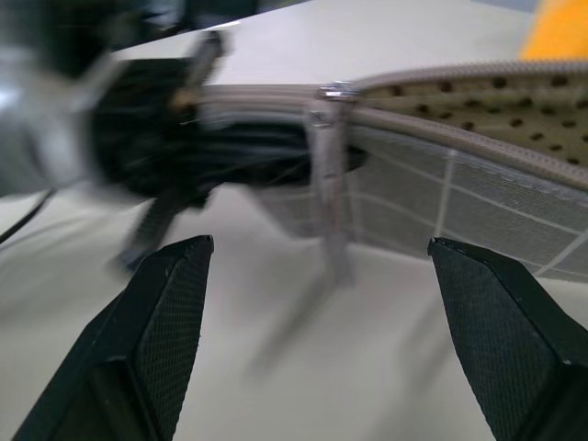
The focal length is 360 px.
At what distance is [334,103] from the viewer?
0.11 metres

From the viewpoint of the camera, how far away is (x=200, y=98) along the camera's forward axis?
12.9 centimetres

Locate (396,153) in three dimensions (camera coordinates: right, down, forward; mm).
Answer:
(36, -22, 122)

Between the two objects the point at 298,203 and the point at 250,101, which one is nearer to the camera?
the point at 250,101

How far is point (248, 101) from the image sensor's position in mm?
122

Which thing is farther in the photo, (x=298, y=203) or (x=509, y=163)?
(x=298, y=203)

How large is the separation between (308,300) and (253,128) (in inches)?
4.08

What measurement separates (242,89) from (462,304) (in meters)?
0.10

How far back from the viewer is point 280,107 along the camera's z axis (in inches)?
4.68

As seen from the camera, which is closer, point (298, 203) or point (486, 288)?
point (486, 288)

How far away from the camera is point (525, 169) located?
111mm

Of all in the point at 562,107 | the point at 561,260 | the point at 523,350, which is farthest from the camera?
the point at 561,260

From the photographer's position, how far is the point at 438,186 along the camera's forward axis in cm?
13.0

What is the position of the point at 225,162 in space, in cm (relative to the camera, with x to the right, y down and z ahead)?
(-2.5, -2.2, 13.9)

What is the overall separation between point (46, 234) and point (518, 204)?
0.28m

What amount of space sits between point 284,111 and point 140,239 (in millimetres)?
69

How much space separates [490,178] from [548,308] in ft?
0.21

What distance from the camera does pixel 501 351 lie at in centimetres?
6.7

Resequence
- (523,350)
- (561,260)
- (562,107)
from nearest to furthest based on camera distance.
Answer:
(523,350) → (562,107) → (561,260)

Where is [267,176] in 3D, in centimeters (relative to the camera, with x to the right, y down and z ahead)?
(-0.9, -1.7, 14.3)

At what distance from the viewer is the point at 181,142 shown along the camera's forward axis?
135 millimetres

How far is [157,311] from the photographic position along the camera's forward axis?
6.3 centimetres

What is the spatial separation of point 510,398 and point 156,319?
6.4 centimetres
